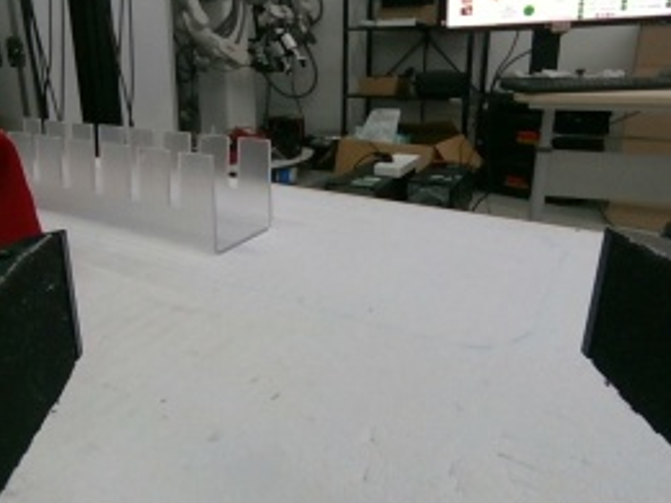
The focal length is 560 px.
Could you figure out which of the point at x=553, y=1 and the point at x=403, y=455 is farther away?
the point at x=553, y=1
Could you figure out which of the point at x=334, y=375 and the point at x=336, y=63 is farther away?
the point at x=336, y=63
Could you figure out which of the point at x=553, y=205 and the point at x=290, y=282 is farther away?
the point at x=553, y=205
depth from camera for the point at x=99, y=310
roughly 28.9 centimeters
Not the pixel distance, the real one: how far is the point at x=403, y=455 from the point at x=553, y=1?
roughly 171.3 centimeters
